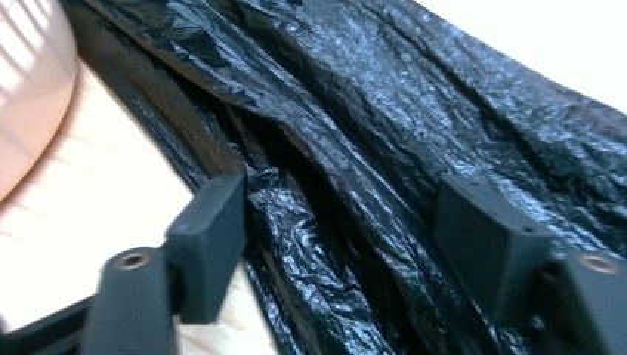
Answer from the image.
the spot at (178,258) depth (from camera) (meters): 0.07
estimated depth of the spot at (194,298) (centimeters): 7
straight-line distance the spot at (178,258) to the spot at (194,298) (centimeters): 1
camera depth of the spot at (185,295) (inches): 3
